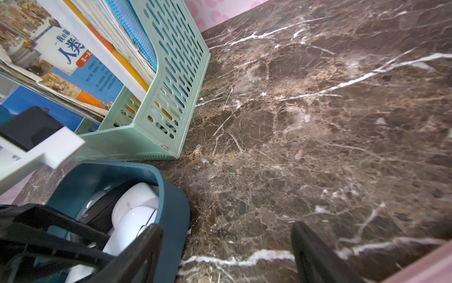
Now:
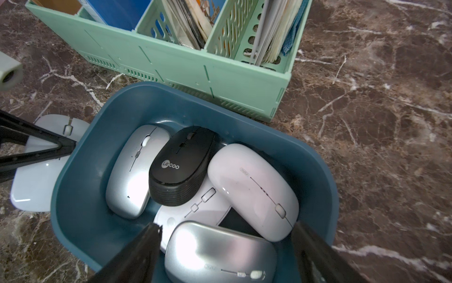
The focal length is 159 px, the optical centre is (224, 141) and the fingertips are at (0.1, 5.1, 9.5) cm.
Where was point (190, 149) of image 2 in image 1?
[102, 200]
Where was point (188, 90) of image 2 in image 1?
[123, 156]
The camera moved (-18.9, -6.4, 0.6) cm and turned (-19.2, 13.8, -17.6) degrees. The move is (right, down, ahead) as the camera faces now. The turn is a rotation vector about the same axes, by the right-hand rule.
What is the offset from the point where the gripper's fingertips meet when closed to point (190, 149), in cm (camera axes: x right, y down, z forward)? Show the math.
Match in image 1: (102, 200)
Lens distortion: small
With the camera's turn undone = (102, 200) rotated by (19.2, -13.8, 17.6) degrees = (24, 98)
Parallax in x = 24 − 190 = -166 px
Pixels from centre = 24 − 224 = -200 px
Depth = (focal length × move right − pixels from centre × move ahead) ÷ parallax = (159 × (-18.9) − (-200) × 0.6) ÷ (-166) = (-3005.1 − (-120)) ÷ (-166) = -2885.1 ÷ (-166) = 17.4 cm
Right of the camera = (x − centre x) × depth ÷ focal length = (190 − 224) × 17.4 ÷ 159 = -3.7 cm
Down from the camera = (y − centre y) × depth ÷ focal length = (149 − 141) × 17.4 ÷ 159 = 0.9 cm
Offset = (right, down, depth) − fingertips = (-3.7, 0.9, 17.4) − (0.1, 5.1, 9.5) = (-3.8, -4.2, 7.9) cm
Between the fingers? no
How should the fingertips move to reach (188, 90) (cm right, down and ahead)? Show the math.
Match in image 1: (123, 156)
Lens distortion: small
With the camera's turn undone = (123, 156) rotated by (19.2, -13.8, 17.6) degrees = (58, 51)
Parallax in x = 58 − 188 = -130 px
Pixels from centre = 58 − 224 = -166 px
Depth = (focal length × move right − pixels from centre × move ahead) ÷ parallax = (159 × (-18.9) − (-166) × 0.6) ÷ (-130) = (-3005.1 − (-99.6)) ÷ (-130) = -2905.5 ÷ (-130) = 22.4 cm
Right of the camera ≈ -5.0 cm
Down from the camera ≈ -6.8 cm
Offset = (right, down, depth) − fingertips = (-5.0, -6.8, 22.4) − (0.1, 5.1, 9.5) = (-5.1, -11.9, 12.9) cm
Between the fingers? no
